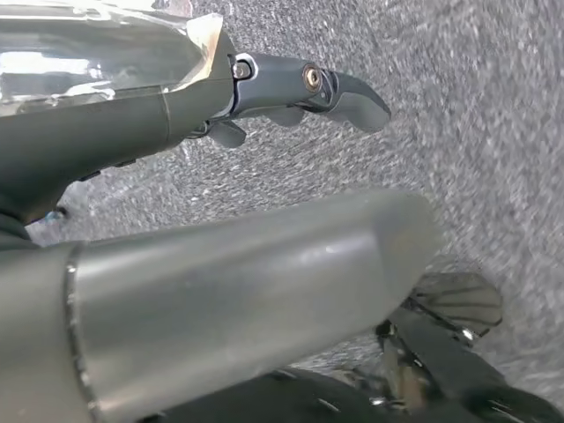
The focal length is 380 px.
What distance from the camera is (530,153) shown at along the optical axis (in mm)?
465

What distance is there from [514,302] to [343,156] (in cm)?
30.3

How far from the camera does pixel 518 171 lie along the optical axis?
1.547ft

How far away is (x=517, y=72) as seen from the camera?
0.47 m

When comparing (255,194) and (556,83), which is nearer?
(556,83)

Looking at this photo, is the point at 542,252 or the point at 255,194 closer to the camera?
the point at 542,252

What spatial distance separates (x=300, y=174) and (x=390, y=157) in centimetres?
14.3

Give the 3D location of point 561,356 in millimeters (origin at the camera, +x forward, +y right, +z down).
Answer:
(460, 348, 180)

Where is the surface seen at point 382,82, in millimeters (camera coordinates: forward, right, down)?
(542, 143, -184)

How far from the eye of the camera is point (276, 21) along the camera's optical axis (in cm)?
61.0

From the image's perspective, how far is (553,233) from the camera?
45.8 centimetres

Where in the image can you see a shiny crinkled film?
[51,53]

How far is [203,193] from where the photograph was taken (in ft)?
2.27

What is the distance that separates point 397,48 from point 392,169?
16.9cm

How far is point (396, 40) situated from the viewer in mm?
529

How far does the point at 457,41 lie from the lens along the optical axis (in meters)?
0.49

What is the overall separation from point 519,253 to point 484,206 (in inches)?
2.86
